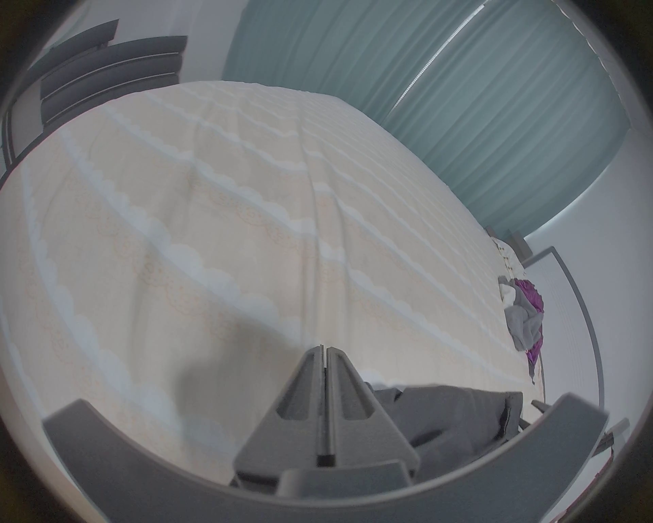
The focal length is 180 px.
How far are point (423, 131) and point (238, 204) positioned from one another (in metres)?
1.465

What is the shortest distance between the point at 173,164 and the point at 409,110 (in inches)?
57.84

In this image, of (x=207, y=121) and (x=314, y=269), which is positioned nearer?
(x=314, y=269)

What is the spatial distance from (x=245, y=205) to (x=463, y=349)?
12.52 inches

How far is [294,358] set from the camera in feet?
0.328

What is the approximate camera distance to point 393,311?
16.1 cm

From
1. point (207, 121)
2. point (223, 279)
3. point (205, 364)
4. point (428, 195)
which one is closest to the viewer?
point (205, 364)

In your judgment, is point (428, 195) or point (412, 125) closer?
point (428, 195)

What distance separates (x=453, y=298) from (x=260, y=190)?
0.304 meters

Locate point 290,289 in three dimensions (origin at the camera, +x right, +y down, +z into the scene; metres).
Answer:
(-0.025, 0.019, 0.122)

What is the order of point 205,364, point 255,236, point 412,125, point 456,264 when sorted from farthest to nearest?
point 412,125 → point 456,264 → point 255,236 → point 205,364

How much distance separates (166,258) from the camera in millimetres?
88

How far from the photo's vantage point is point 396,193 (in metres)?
0.320

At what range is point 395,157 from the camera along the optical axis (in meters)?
0.521

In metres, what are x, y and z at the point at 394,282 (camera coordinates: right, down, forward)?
(0.073, 0.023, 0.182)

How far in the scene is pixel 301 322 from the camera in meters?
0.114

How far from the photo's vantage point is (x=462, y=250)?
0.390m

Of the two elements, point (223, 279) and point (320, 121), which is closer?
point (223, 279)

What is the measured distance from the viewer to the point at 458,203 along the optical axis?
835 millimetres

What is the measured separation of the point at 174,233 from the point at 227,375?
97 mm

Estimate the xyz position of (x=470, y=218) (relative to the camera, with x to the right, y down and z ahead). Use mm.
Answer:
(811, -241, 806)

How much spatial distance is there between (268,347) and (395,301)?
12.7 cm

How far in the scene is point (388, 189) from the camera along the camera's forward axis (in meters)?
0.306
